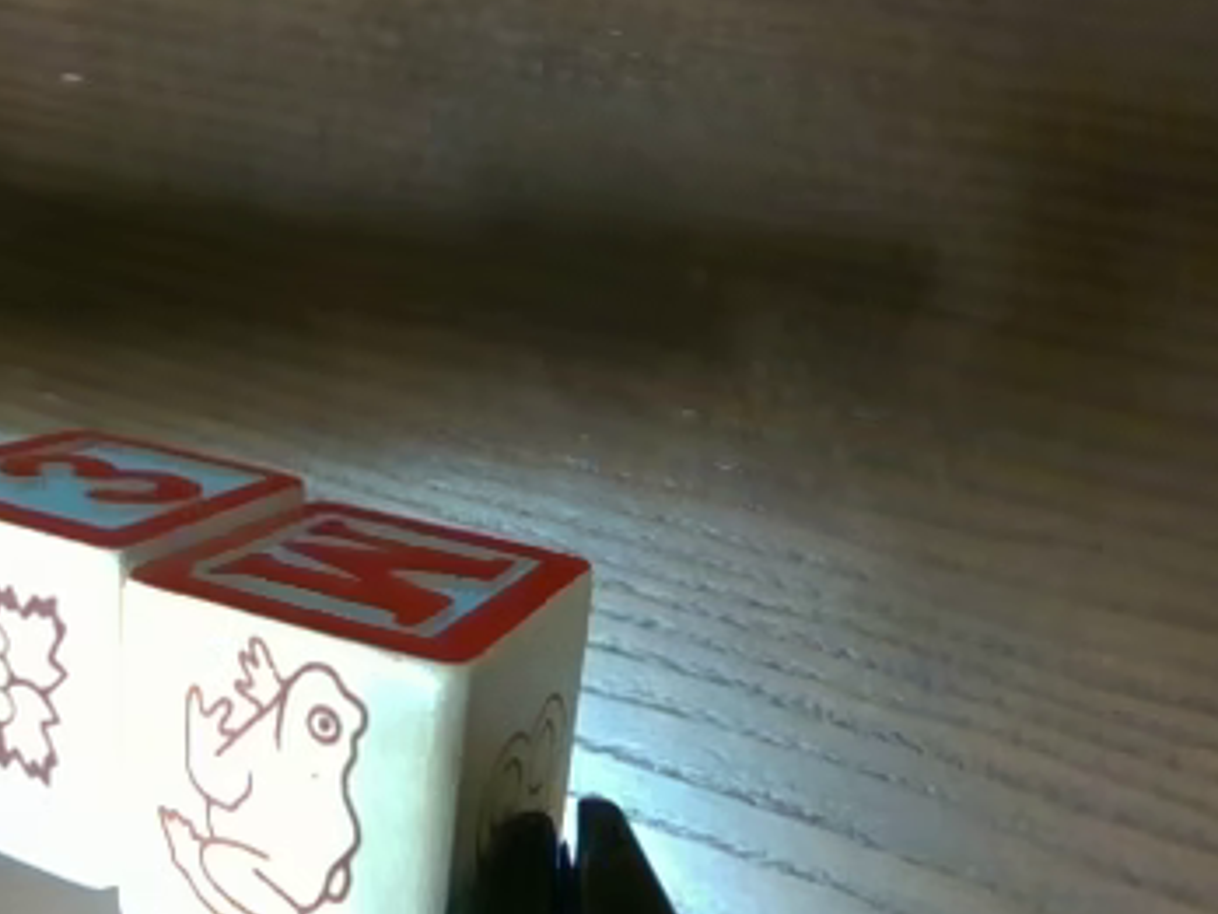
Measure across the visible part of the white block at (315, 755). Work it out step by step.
True span ≈ 3.6 cm
Endpoints: (130, 730), (564, 789)
Apparent span = sqrt((564 - 130)^2 + (789 - 730)^2) = 438 px
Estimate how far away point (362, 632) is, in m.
0.082
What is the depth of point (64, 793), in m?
0.089
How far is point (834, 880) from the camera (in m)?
0.166
